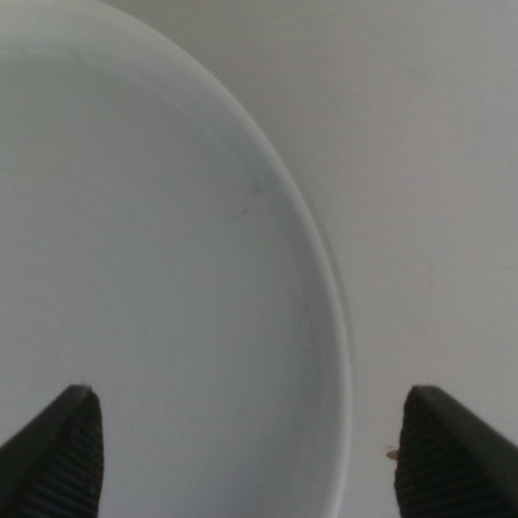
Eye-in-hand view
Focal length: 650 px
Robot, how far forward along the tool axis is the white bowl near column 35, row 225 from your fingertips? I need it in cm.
7.2
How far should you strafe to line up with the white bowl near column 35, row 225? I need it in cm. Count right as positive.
-5.6
